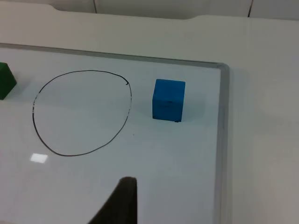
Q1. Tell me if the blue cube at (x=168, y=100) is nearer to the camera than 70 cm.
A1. Yes

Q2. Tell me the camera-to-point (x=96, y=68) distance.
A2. 57.8 cm

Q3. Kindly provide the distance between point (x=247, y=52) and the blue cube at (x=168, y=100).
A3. 25.7 cm

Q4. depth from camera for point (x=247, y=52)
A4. 59.4 cm

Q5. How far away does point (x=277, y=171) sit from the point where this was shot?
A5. 40.9 cm

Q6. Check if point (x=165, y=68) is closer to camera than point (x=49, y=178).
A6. No

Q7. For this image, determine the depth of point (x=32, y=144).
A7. 46.1 cm

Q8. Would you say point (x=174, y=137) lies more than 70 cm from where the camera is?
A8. No

